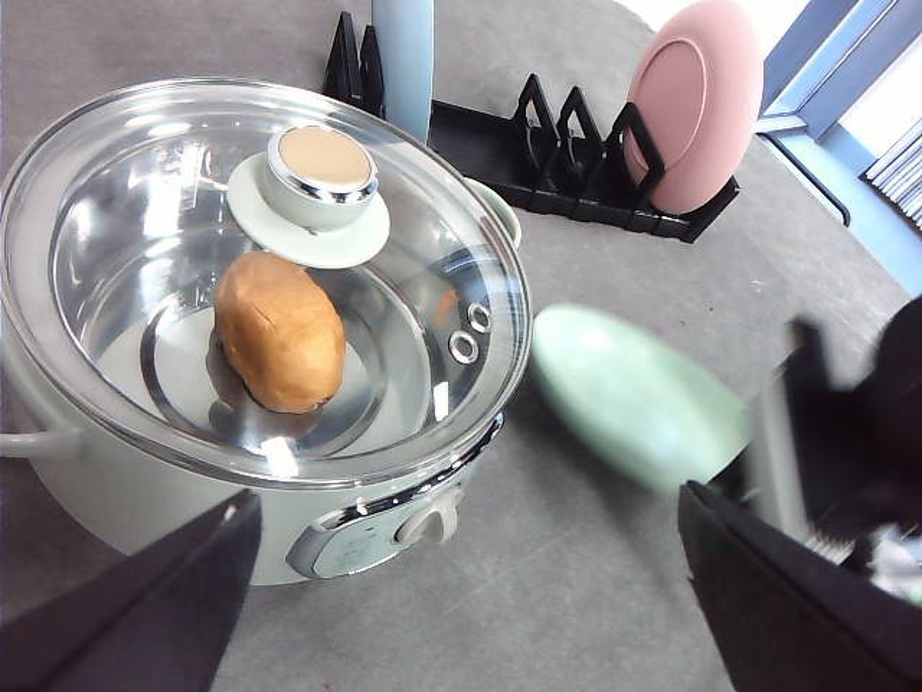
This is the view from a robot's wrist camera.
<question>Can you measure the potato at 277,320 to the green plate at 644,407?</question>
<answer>11.5 in</answer>
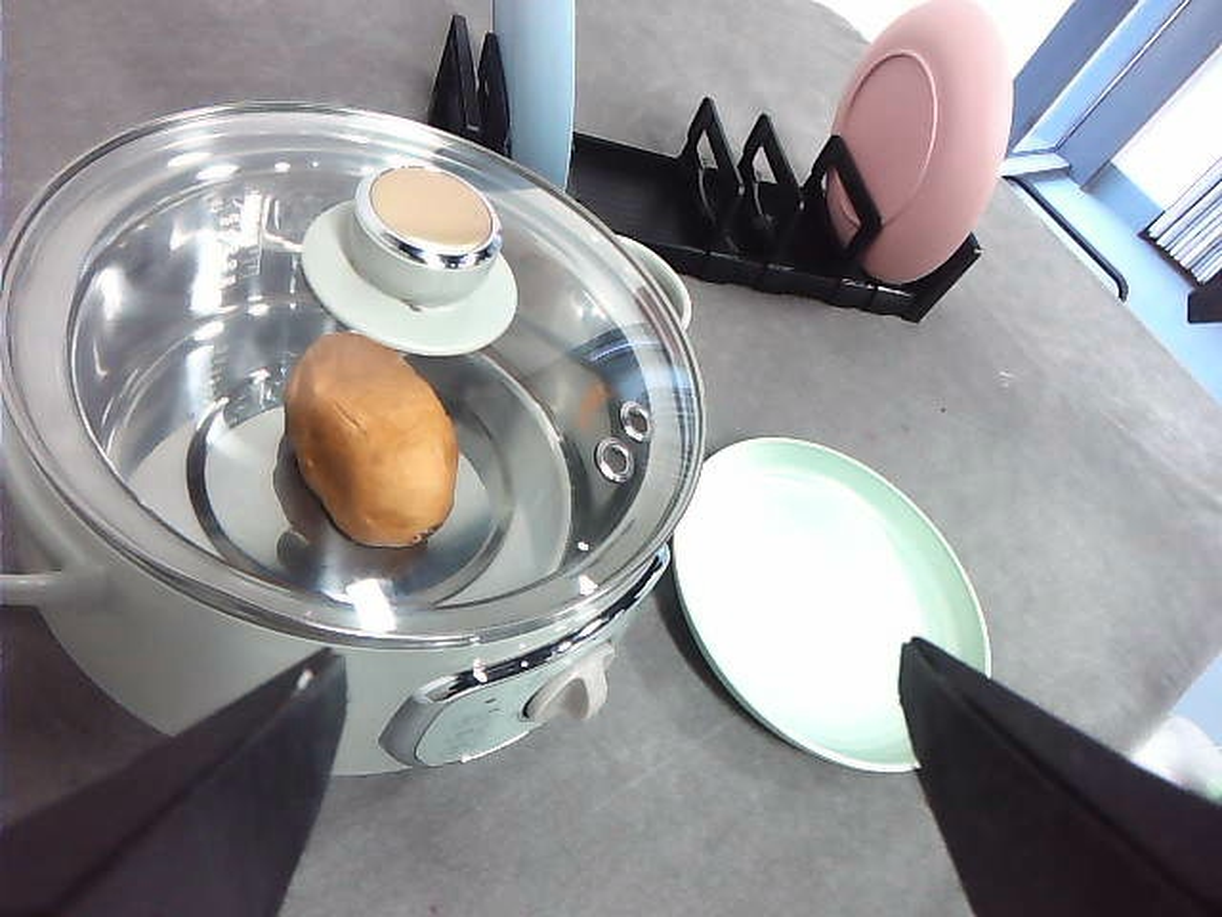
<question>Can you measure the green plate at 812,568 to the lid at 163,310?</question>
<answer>14.4 in</answer>
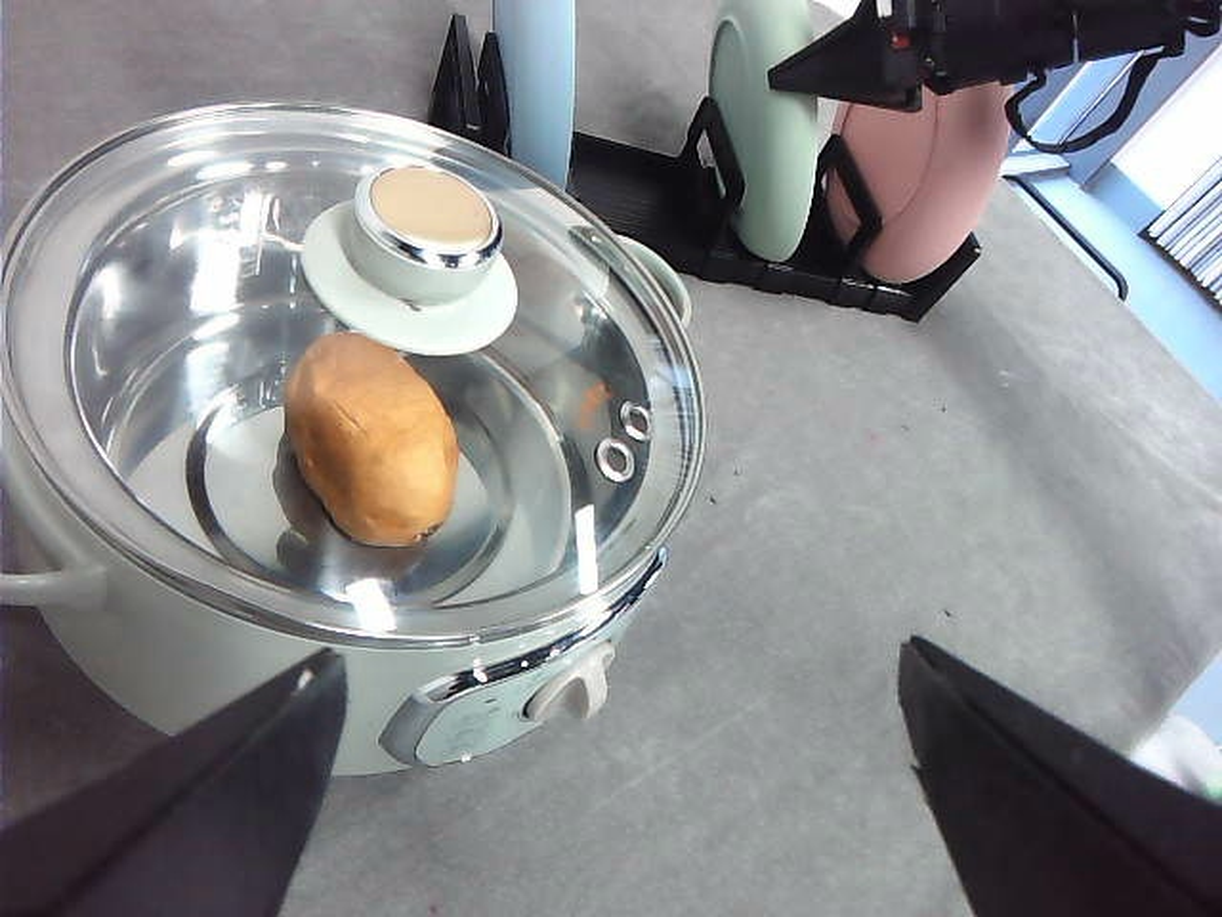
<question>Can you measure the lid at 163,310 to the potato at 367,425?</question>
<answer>3.7 in</answer>
